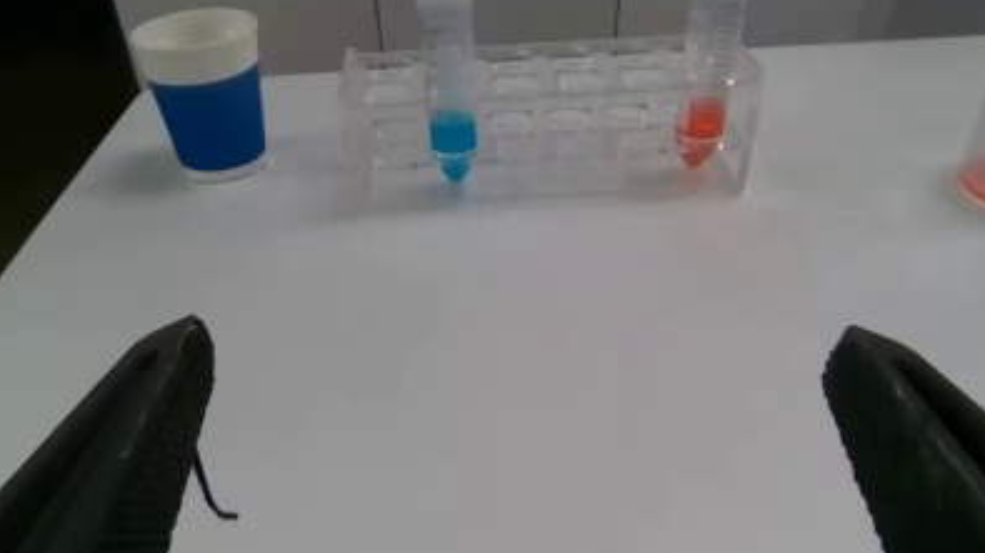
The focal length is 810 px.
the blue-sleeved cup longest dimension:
10.6cm
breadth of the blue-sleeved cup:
6.5cm
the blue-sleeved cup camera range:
49.5cm
